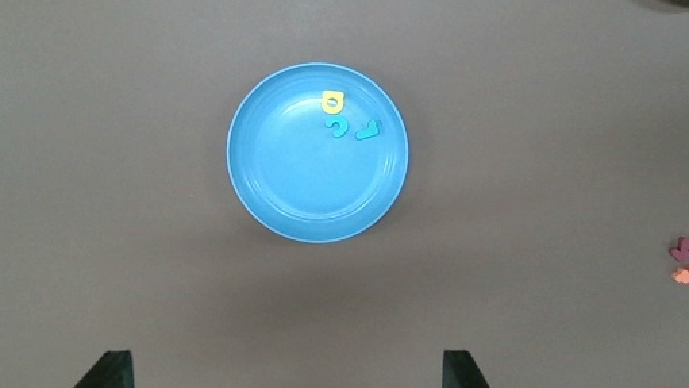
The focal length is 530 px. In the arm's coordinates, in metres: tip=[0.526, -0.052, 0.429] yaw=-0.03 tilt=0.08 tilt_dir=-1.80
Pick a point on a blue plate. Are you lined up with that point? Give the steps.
Blue plate: pixel (316, 157)
Where the gripper would land: (320, 156)
Gap right in the image ≈ -0.004 m
Gap up in the image ≈ -0.001 m
Image right, in the arm's axes = (cos(yaw), sin(yaw)) = (cos(-0.03), sin(-0.03)) = (1.000, -0.030)
Image up, in the arm's axes = (-sin(yaw), cos(yaw)) = (0.030, 1.000)
Move = gap right · image right + gap up · image up = -0.004 · (1.000, -0.030) + (-0.001) · (0.030, 1.000) = (-0.004, -0.001) m
Target = tip + move = (0.526, -0.052) + (-0.004, -0.001) = (0.522, -0.053) m
Length of the move = √((-0.004)² + (-0.001)²) = 0.004 m
Lined up (within 0.02 m)? 0.004 < 0.02, so yes
